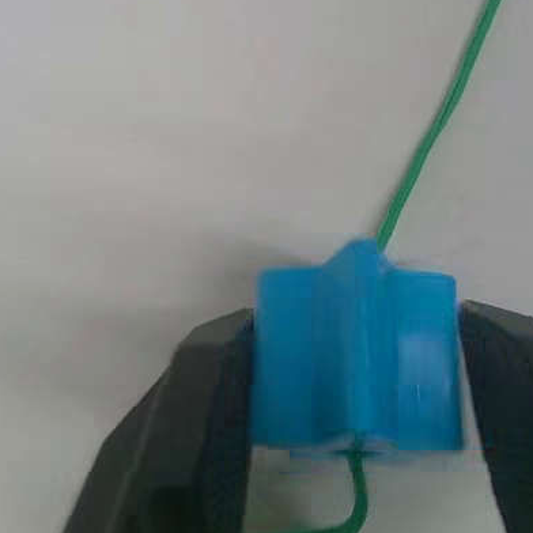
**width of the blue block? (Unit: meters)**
0.033 m.

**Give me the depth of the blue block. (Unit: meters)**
0.076 m.

